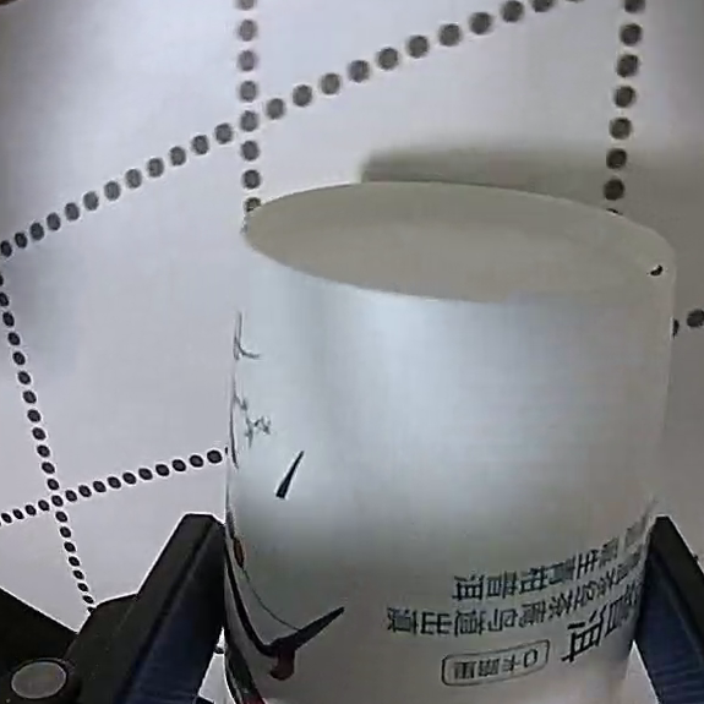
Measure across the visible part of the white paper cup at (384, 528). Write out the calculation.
Real size ≈ 5.3 cm
Endpoints: (228, 513), (643, 554)
Size in the image = √((643 - 228)² + (554 - 513)²) = 417 px
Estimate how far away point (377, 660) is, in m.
0.080
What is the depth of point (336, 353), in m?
0.074
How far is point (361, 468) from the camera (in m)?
0.075
